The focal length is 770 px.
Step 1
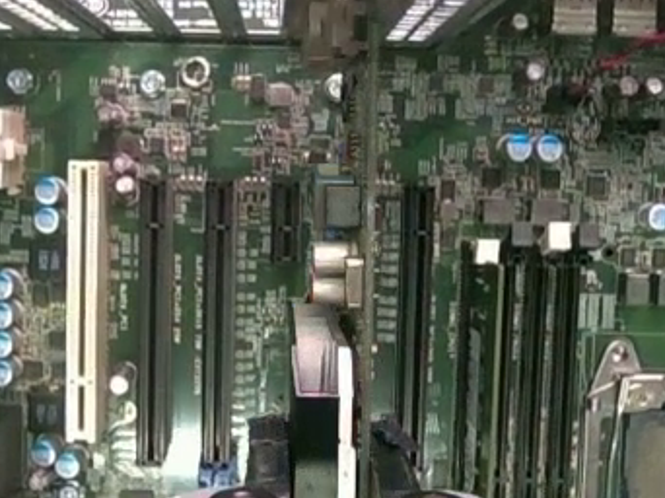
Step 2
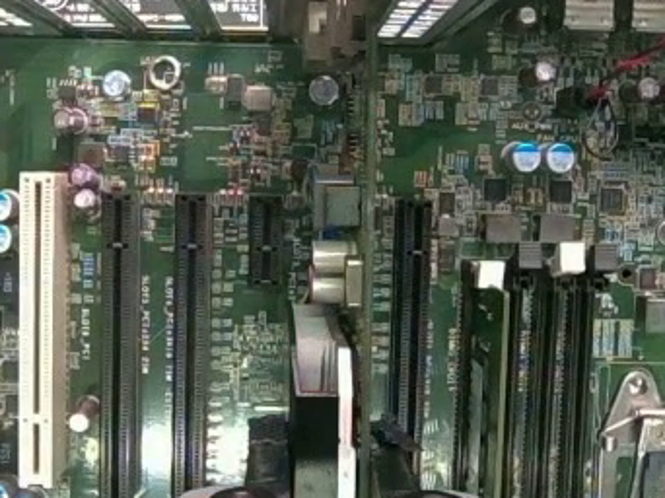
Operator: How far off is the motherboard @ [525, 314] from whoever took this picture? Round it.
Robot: ~22 cm
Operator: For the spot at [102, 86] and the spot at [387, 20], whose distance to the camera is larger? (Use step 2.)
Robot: the spot at [102, 86]
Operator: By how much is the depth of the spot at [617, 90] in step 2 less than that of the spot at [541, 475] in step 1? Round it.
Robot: 4 cm
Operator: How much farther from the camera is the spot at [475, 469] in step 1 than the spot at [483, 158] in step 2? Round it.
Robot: 3 cm
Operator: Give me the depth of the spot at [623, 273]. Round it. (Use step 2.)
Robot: ~23 cm
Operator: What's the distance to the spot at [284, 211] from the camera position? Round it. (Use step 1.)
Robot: ~24 cm
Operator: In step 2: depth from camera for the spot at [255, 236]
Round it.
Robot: ~22 cm
